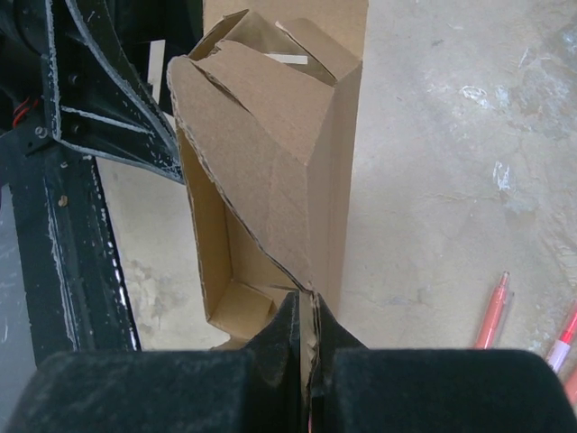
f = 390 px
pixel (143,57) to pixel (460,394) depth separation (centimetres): 25.1
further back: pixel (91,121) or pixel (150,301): pixel (150,301)
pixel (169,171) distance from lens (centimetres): 23.2
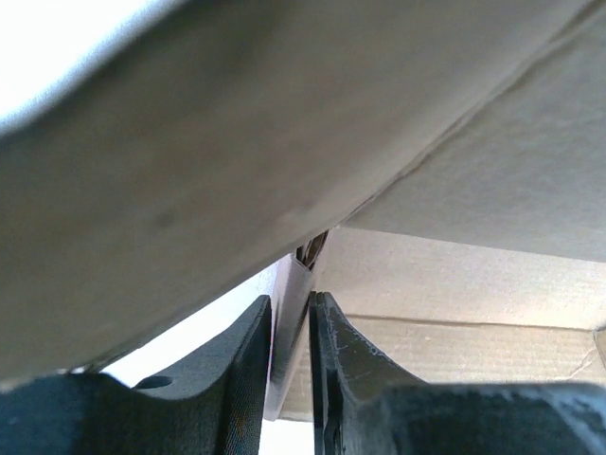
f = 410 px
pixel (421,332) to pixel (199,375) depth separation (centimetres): 13.1
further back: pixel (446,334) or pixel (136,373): pixel (446,334)
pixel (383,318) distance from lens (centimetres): 20.6
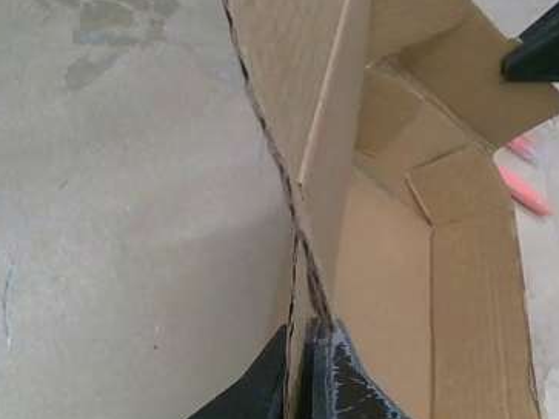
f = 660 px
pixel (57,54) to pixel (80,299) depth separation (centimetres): 5.0
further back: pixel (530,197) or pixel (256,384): pixel (530,197)
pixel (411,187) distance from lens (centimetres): 33.7
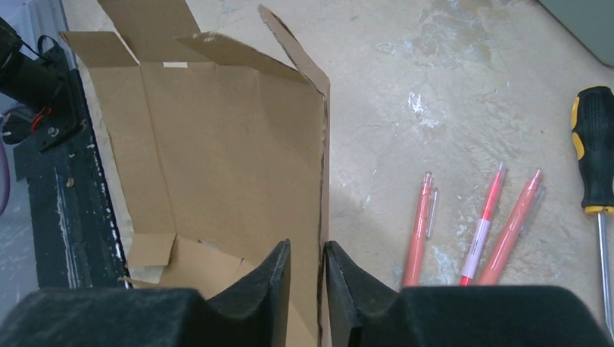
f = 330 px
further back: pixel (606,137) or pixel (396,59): pixel (396,59)
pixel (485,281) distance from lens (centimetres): 24.6
